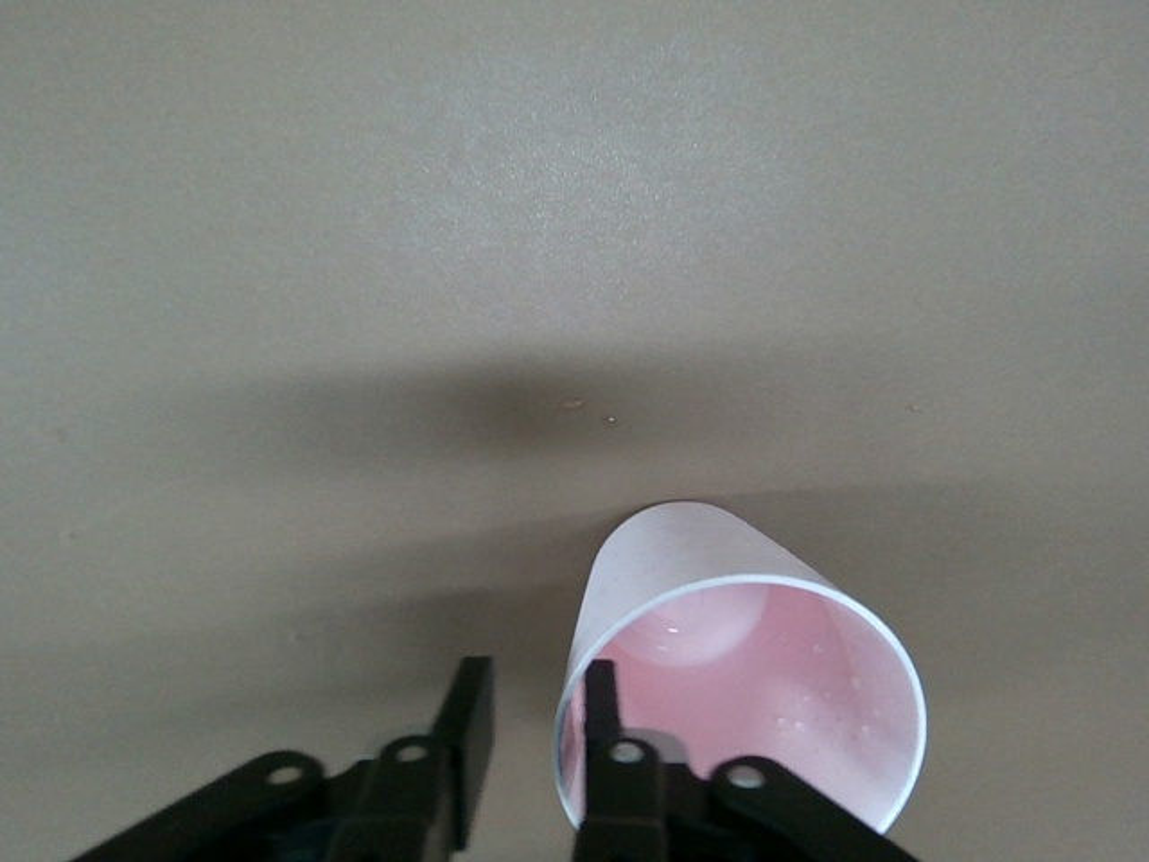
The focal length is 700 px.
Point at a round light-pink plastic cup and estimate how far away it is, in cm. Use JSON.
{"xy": [740, 654], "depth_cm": 21.4}
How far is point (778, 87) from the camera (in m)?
0.191
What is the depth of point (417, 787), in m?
0.108
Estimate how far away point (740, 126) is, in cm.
19.3
